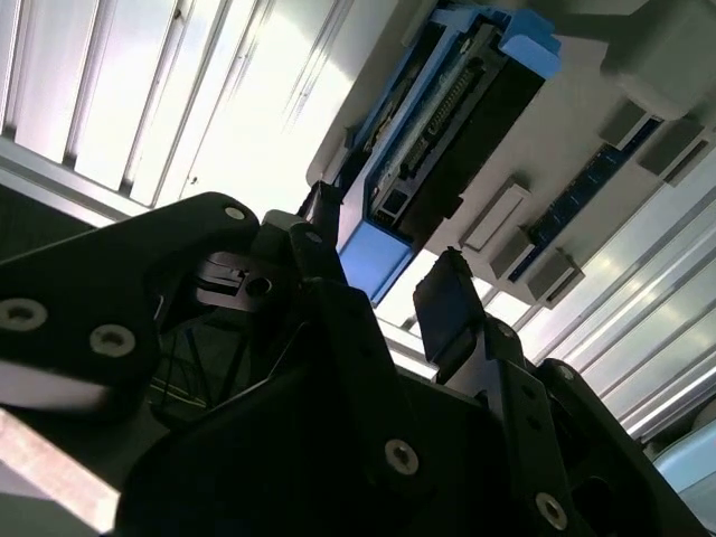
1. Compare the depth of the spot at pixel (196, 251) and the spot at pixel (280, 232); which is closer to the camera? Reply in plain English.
The spot at pixel (196, 251) is in front.
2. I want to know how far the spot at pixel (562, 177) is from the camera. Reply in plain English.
About 294 millimeters from the camera.
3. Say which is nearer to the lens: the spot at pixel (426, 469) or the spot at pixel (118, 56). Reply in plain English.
The spot at pixel (426, 469) is closer to the camera.
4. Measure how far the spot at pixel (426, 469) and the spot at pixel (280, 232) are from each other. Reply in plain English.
Straight line: 70 millimeters.
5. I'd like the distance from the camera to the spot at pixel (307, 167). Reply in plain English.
Close to 304 millimeters.
